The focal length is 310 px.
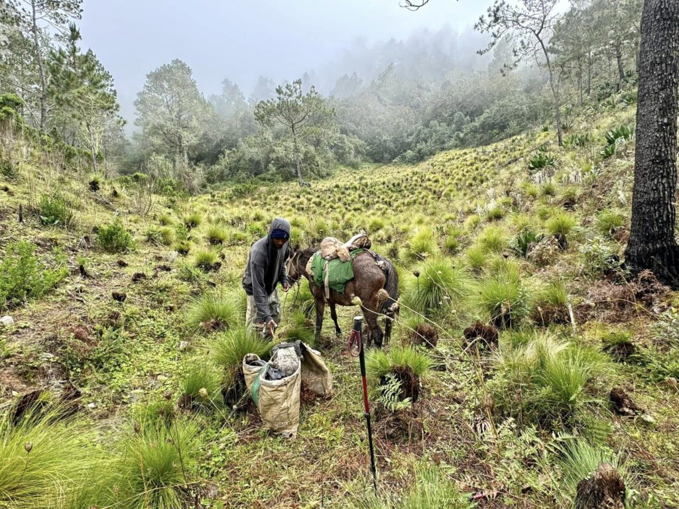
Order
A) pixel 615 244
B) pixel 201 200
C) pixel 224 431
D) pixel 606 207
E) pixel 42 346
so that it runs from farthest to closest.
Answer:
pixel 201 200 → pixel 606 207 → pixel 615 244 → pixel 42 346 → pixel 224 431

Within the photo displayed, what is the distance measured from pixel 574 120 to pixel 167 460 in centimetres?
2823

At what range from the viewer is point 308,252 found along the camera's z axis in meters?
4.34

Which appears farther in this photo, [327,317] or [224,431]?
[327,317]

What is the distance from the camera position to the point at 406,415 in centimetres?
279

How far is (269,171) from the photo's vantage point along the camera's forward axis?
33031 millimetres

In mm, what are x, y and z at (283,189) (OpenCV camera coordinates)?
(-4264, -4921, 23406)

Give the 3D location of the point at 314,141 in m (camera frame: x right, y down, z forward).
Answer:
(-3.15, -14.31, 38.94)

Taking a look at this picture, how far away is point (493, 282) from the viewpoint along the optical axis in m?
4.36

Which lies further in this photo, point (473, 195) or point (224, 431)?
point (473, 195)

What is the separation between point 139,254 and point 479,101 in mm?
54101

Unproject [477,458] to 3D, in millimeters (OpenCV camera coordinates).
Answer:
(1053, 1558, 2342)

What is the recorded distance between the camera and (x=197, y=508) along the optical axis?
199 centimetres

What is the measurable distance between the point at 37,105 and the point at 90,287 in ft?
84.6

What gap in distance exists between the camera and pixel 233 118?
48.2 metres

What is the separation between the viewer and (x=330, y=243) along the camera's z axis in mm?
3922

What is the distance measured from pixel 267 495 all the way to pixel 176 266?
17.3 ft

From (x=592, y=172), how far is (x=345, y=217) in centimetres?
799

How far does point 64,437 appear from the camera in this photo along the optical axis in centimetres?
225

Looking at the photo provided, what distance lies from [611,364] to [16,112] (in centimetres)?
1593

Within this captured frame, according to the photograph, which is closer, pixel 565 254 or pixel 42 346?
pixel 42 346

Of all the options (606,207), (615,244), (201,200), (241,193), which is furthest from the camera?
(241,193)

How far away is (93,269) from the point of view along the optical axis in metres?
5.39
